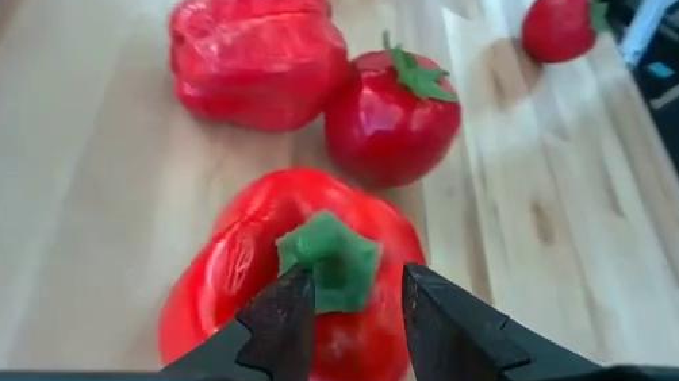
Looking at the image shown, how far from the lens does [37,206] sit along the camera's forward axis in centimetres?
15.5

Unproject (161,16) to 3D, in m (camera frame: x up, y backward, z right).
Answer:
(0.090, -0.227, -0.092)

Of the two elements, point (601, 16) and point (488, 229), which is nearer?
point (488, 229)

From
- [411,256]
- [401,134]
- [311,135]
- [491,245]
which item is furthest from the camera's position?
[491,245]

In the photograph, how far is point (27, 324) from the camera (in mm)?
137

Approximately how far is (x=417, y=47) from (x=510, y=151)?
106 millimetres

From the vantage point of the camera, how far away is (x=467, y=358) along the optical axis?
6.9 cm

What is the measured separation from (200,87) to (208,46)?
0.65 inches

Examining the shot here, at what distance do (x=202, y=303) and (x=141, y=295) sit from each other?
0.197 ft

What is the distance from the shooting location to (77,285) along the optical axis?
0.150 m

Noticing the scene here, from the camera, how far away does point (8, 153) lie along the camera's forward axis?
159 mm

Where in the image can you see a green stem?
(328, 253)

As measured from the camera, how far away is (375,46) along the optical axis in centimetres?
31.1

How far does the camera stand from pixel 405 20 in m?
0.349

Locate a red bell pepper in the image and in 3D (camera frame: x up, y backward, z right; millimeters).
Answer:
(350, 354), at (-42, -111, 3)

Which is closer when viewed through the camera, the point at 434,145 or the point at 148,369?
the point at 148,369

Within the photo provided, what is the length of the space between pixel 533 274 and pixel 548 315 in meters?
0.026

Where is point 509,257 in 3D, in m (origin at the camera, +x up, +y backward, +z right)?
(-0.042, -0.278, 0.107)

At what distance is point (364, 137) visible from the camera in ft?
0.668
